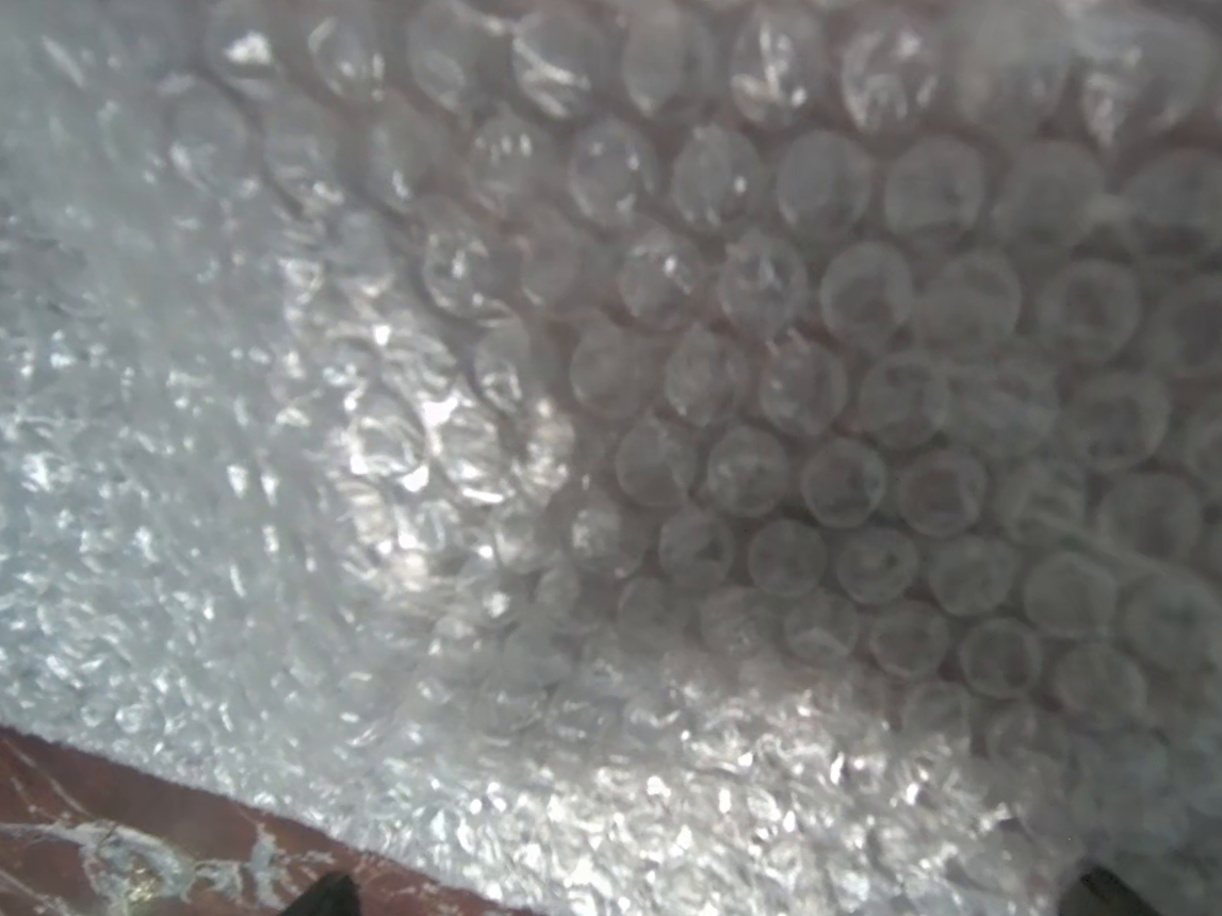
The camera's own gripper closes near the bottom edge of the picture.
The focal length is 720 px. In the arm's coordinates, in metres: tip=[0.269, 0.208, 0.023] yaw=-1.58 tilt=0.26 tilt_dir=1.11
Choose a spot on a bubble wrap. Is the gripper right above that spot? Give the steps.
Bubble wrap: at (771, 404)
Going straight down, the gripper lands at: (734, 830)
Error right in the image ≈ 0.004 m
Error up in the image ≈ 0.062 m
Image right, in the arm's axes = (cos(yaw), sin(yaw)) = (cos(-1.58), sin(-1.58)) = (-0.009, -1.000)
Image up, in the arm's axes = (-sin(yaw), cos(yaw)) = (1.000, -0.009)
Move = error right * image right + error up * image up = 0.004 * (-0.009, -1.000) + 0.062 * (1.000, -0.009) = (0.062, -0.005) m
New position = tip + move = (0.269, 0.208) + (0.062, -0.005) = (0.331, 0.203) m
Distance to move = sqrt(0.062^2 + (-0.005)^2) = 0.062 m
Lined up (within 0.02 m)? 0.062 >= 0.02, so no
